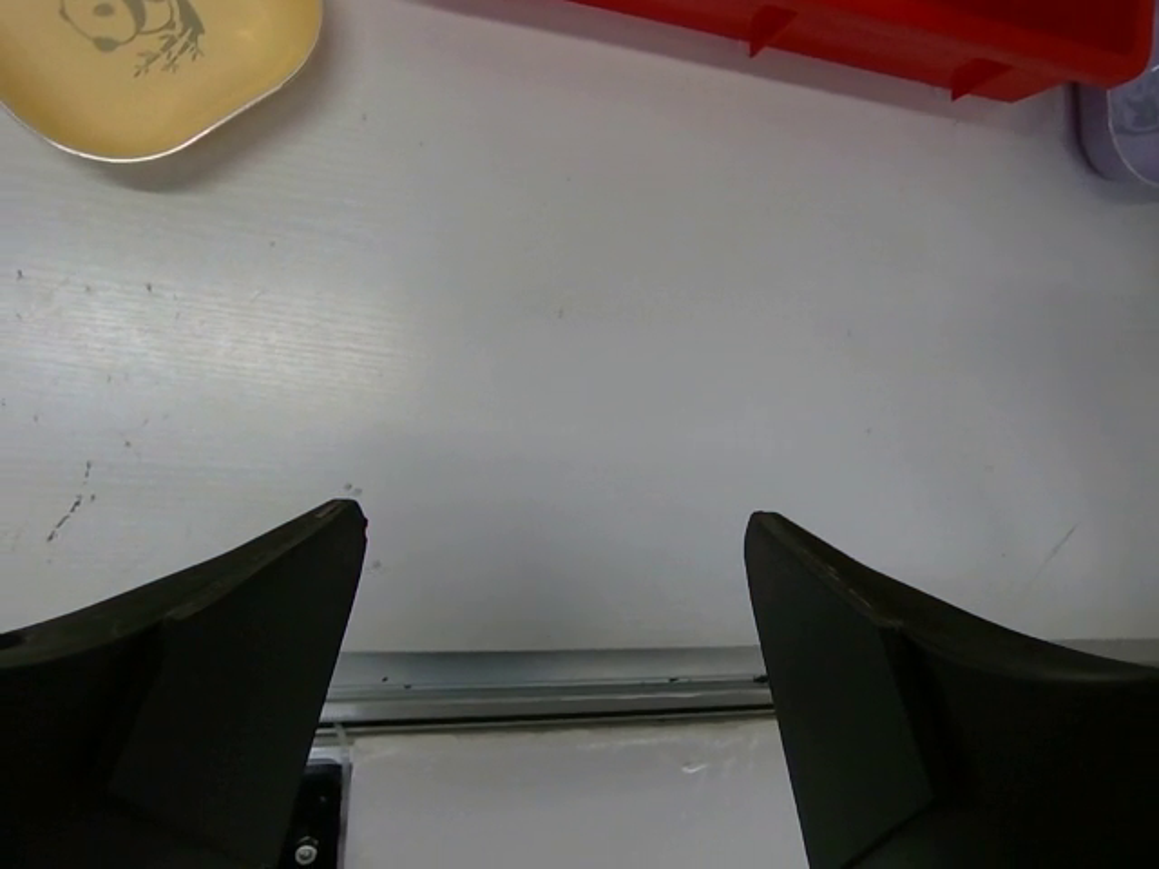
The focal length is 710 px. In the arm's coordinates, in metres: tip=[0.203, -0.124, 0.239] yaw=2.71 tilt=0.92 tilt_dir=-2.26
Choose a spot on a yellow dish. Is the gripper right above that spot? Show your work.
Yellow dish: at (118, 80)
Going straight down, the gripper lands at: (429, 469)
Gap right in the image ≈ -0.141 m
Gap up in the image ≈ 0.178 m
Image right, in the arm's axes = (cos(yaw), sin(yaw)) = (cos(2.71), sin(2.71)) = (-0.908, 0.418)
Image up, in the arm's axes = (-sin(yaw), cos(yaw)) = (-0.418, -0.908)
Move = gap right · image right + gap up · image up = -0.141 · (-0.908, 0.418) + 0.178 · (-0.418, -0.908) = (0.054, -0.221) m
Target = tip + move = (0.203, -0.124) + (0.054, -0.221) = (0.257, -0.345) m
Distance to move = √(0.054² + (-0.221)²) = 0.228 m
Lined up (within 0.02 m)? 0.228 ≥ 0.02, so no
